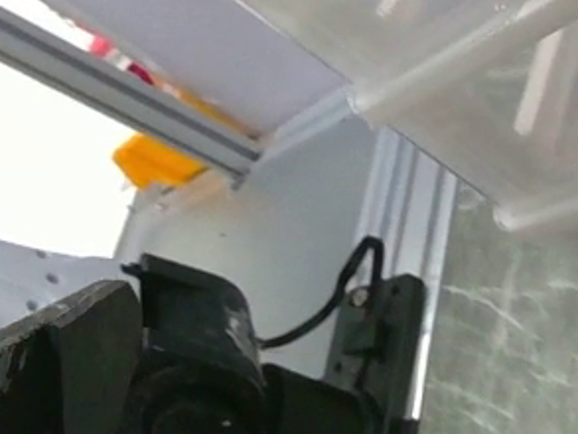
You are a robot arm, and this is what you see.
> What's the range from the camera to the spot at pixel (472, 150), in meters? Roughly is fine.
0.27 meters from the camera.
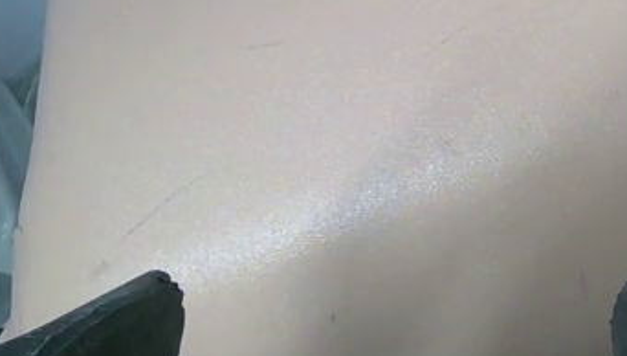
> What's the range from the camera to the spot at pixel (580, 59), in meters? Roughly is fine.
0.19 meters from the camera.
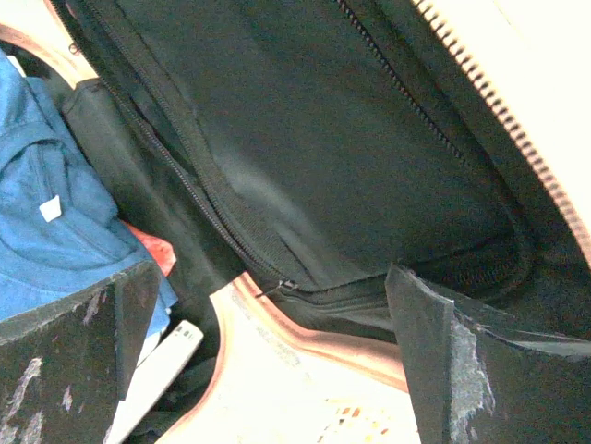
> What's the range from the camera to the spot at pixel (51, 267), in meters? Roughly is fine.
0.31 meters from the camera.
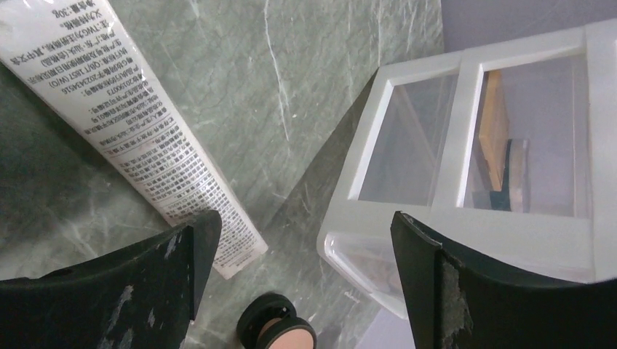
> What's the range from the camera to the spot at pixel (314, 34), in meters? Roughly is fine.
0.20 meters from the camera.
